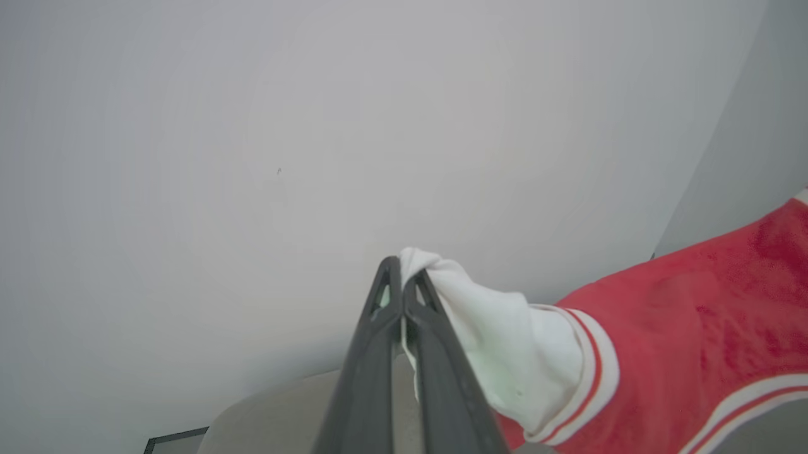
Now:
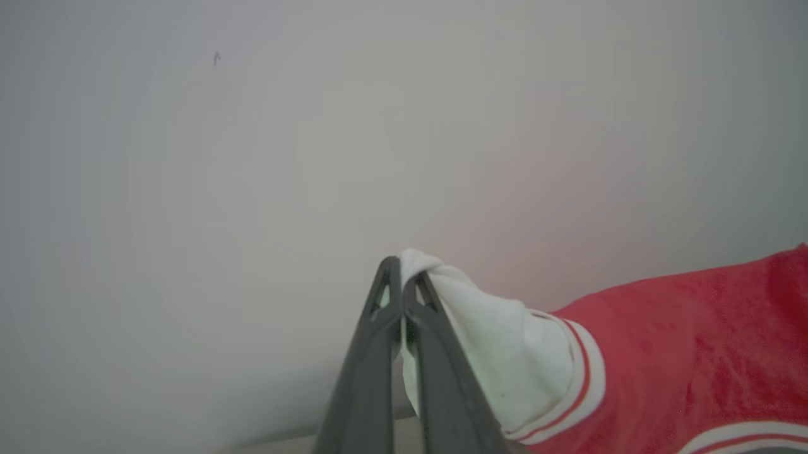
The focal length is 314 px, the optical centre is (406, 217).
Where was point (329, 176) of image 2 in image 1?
[328, 214]
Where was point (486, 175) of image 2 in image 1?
[416, 213]
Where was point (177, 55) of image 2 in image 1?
[247, 153]
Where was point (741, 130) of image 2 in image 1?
[554, 189]
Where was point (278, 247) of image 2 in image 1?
[293, 252]
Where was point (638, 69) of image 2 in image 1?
[494, 162]
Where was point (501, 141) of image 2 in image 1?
[424, 196]
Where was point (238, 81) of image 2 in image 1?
[280, 167]
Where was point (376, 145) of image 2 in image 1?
[356, 199]
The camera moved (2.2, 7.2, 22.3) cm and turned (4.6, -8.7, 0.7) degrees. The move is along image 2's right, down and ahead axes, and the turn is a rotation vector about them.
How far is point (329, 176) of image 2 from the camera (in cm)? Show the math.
Same point in image 1: (328, 214)
Lens distortion: small
Without the rotation = (328, 214) rotated by (-4.6, 8.7, -0.7) degrees = (377, 240)
Parallax in y = 240 − 176 = 64 px
Pixels from centre = 240 − 217 = 23 px
Depth = (focal length × move down − pixels from centre × move ahead) ÷ parallax = (314 × 7.2 − 23 × 22.3) ÷ 64 = (2260.8 − 512.9) ÷ 64 = 1747.9 ÷ 64 = 27.3 cm
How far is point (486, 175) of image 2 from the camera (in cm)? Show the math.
Same point in image 1: (416, 213)
Lens distortion: small
Without the rotation = (416, 213) rotated by (-4.6, 8.7, -0.7) degrees = (465, 238)
Parallax in y = 238 − 175 = 63 px
Pixels from centre = 238 − 217 = 21 px
Depth = (focal length × move down − pixels from centre × move ahead) ÷ parallax = (314 × 7.2 − 21 × 22.3) ÷ 63 = (2260.8 − 468.3) ÷ 63 = 1792.5 ÷ 63 = 28.5 cm
